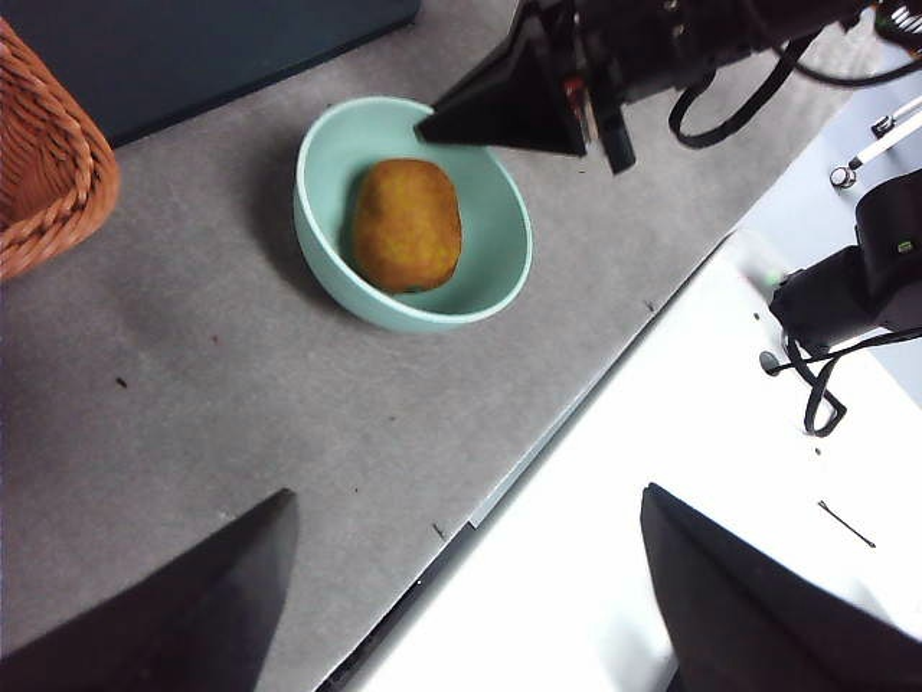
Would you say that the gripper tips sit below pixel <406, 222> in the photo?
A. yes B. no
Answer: A. yes
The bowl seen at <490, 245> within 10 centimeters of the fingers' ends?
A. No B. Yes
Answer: A. No
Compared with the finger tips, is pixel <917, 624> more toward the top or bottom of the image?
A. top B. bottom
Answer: B. bottom
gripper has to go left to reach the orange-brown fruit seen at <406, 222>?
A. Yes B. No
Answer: A. Yes
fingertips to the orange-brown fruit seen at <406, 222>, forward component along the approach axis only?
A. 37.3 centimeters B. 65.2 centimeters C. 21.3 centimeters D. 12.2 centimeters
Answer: C. 21.3 centimeters
